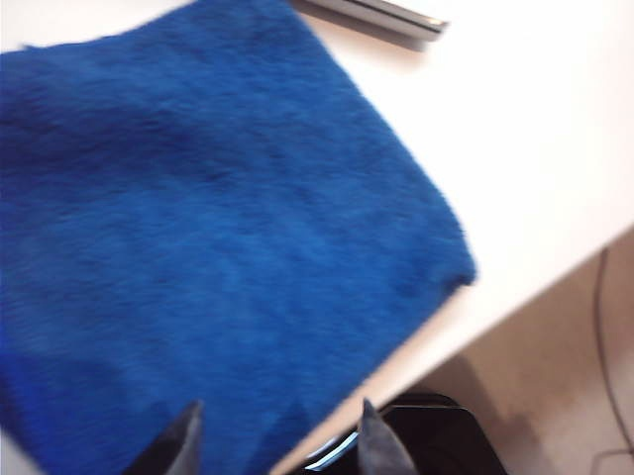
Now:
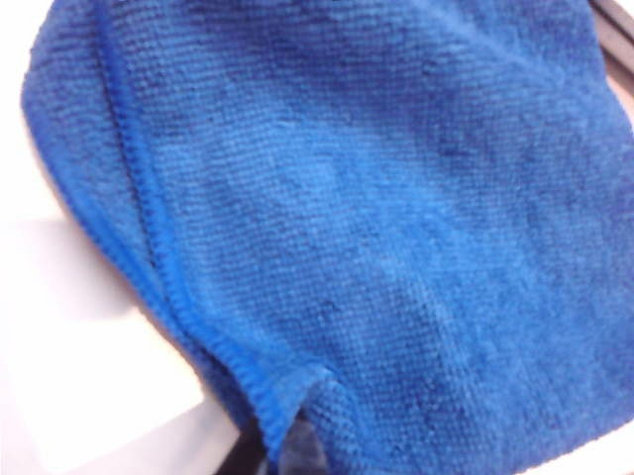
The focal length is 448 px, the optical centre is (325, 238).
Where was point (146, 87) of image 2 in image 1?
out of view
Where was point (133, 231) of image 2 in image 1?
out of view
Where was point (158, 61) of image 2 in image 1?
out of view
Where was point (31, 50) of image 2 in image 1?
out of view
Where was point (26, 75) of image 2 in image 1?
out of view
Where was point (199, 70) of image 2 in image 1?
out of view
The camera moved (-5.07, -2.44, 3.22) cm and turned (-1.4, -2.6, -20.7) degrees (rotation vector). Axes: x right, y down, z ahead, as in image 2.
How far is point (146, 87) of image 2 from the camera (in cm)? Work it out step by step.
Match in image 1: out of view, so can't triangulate
Depth ≈ 10.9 cm
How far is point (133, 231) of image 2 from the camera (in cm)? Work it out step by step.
Match in image 1: out of view, so can't triangulate
Depth ≈ 11.1 cm
